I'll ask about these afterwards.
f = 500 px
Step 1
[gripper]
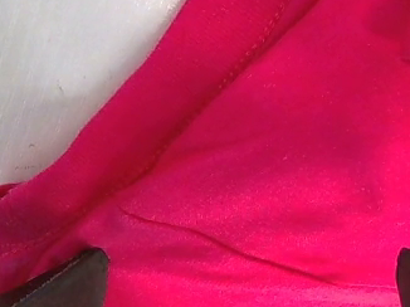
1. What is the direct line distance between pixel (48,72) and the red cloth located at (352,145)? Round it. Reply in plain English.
approx 3 inches
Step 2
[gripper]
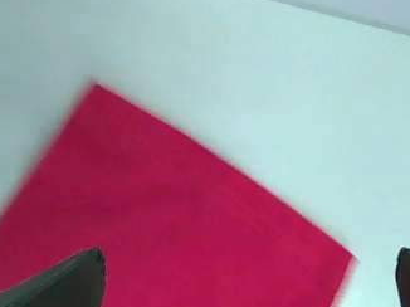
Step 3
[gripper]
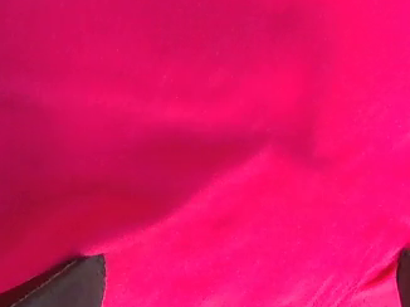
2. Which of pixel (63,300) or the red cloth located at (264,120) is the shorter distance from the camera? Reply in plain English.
The closer one is pixel (63,300).
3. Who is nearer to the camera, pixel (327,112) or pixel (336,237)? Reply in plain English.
Pixel (327,112) is closest.
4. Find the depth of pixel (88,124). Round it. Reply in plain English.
It's about 5 inches away.
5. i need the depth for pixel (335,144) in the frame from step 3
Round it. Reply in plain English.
6 inches.
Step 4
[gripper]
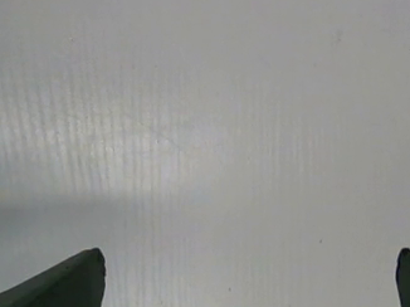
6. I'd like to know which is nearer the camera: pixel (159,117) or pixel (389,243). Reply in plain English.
It looks like pixel (159,117) is nearer.
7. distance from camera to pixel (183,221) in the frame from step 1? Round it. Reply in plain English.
About 6 inches.
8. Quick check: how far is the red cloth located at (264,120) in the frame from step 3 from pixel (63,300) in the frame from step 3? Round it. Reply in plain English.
It's about 3 inches.
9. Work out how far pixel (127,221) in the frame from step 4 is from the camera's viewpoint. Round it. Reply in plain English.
Roughly 10 inches from the viewpoint.
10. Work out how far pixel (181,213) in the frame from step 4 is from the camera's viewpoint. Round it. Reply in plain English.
Around 10 inches.
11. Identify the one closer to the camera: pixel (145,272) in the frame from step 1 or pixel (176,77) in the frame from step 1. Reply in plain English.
pixel (176,77) in the frame from step 1
